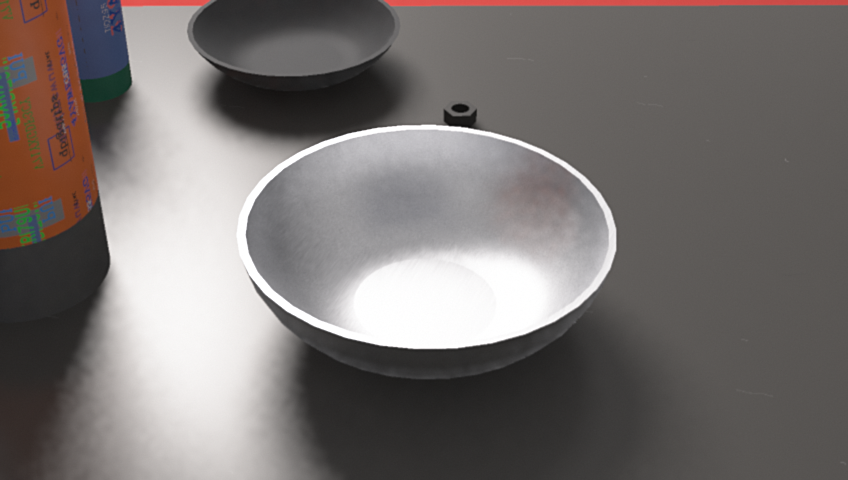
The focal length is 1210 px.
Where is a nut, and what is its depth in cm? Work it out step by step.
Position in the image: (460, 114)
Endpoints: (443, 115), (476, 115)
Size in the image = 476 - 443 = 33 px
Real size ≈ 1.8 cm
Distance from the camera = focal length * real size / size in the image = 1210 * 1.8 / 33 = 66.0 cm
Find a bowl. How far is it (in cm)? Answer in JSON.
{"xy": [293, 40], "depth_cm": 74.0}
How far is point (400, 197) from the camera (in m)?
0.580
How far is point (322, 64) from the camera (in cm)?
71.6
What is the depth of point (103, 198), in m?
0.608
